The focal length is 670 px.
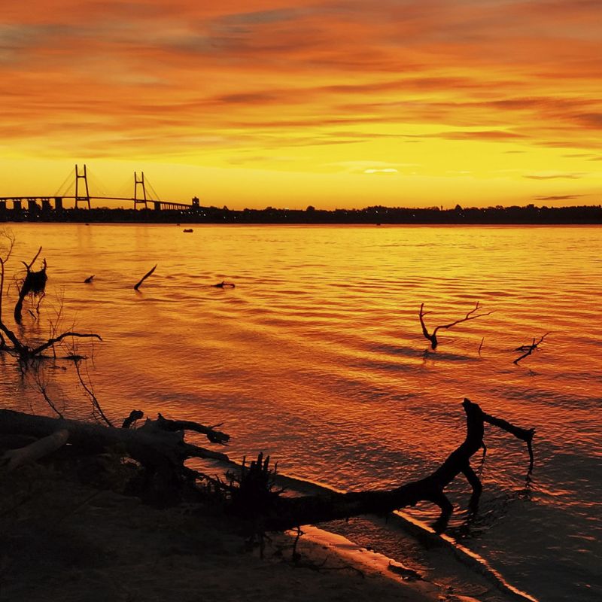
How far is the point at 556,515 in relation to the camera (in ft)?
28.5

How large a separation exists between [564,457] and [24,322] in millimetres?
20481

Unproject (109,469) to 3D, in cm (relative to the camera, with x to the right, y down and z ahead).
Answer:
(-203, 179, 713)

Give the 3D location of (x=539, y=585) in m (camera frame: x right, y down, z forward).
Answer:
(2.48, 2.95, 6.98)

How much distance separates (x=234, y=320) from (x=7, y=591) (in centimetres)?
2130

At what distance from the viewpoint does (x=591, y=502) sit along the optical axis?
29.7 feet

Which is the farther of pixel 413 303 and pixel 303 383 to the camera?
pixel 413 303

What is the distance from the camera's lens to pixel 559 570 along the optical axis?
24.0ft

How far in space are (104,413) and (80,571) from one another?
268 inches

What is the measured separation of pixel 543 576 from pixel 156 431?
4515 millimetres

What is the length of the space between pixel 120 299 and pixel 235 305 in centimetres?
633

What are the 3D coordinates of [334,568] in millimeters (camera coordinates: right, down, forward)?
(310, 2476, 6227)

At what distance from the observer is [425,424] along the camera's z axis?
1264 cm

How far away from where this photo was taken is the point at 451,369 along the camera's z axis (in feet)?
58.7

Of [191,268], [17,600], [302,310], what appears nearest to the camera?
[17,600]

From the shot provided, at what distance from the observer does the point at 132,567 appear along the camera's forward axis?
5.63 m

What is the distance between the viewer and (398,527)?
310 inches

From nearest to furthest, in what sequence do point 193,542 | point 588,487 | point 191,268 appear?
point 193,542, point 588,487, point 191,268

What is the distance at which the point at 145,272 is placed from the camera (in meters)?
52.5

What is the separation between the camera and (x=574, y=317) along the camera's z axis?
27.4 m

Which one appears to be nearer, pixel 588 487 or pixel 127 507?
pixel 127 507

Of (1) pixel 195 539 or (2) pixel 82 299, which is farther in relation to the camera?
(2) pixel 82 299

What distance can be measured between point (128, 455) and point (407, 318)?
2020cm
